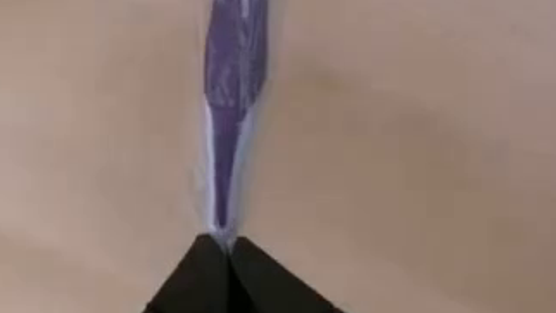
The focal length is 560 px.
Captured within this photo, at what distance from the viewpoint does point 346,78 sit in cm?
16.8

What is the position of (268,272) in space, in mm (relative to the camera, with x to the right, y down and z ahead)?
(-2, 18, 88)

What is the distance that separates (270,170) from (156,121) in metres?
0.038

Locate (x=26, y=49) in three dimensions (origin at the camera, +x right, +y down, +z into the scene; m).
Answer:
(-0.078, -0.033, 0.164)

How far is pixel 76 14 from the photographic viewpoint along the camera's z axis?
0.161m

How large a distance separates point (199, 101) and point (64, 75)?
43 mm

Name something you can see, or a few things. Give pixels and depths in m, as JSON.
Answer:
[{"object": "purple accent", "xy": [233, 31], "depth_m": 0.163}]

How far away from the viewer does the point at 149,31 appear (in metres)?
0.163

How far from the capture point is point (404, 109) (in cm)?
17.0

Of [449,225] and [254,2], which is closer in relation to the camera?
[254,2]

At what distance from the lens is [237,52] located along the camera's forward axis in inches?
6.46

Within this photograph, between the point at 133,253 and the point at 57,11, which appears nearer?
the point at 57,11

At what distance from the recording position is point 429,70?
0.549 feet

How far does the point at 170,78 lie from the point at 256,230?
55 millimetres

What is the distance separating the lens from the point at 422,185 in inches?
6.97

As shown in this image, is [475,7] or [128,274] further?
[128,274]

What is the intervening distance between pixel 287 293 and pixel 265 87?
3.78 inches

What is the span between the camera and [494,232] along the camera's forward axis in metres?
0.181
